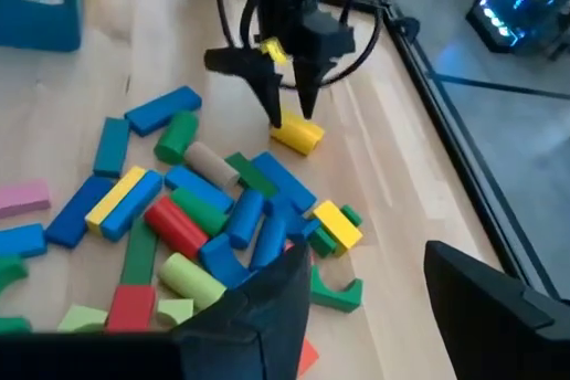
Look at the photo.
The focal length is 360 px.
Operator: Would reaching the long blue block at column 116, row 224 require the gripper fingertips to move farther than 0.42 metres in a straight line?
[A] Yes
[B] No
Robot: B
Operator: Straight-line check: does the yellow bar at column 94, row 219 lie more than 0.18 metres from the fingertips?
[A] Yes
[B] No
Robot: A
